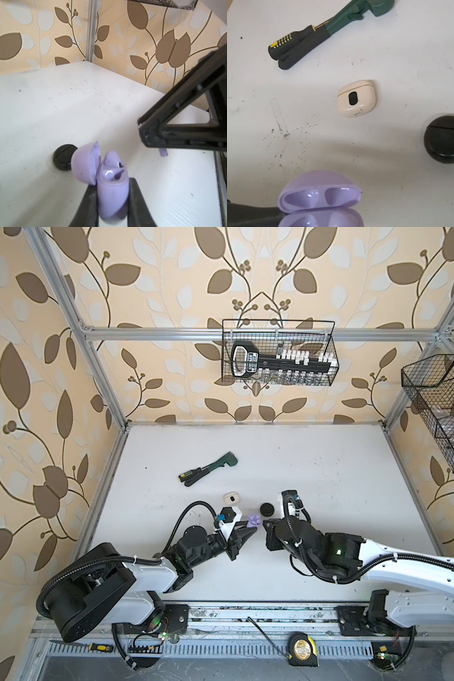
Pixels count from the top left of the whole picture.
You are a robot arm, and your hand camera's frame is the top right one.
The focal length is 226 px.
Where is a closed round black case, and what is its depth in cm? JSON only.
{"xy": [448, 138], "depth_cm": 23.8}
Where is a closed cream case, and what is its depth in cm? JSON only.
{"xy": [356, 99], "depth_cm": 29.7}
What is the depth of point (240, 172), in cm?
36.5
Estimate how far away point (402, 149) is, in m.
0.273
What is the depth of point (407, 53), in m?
0.321
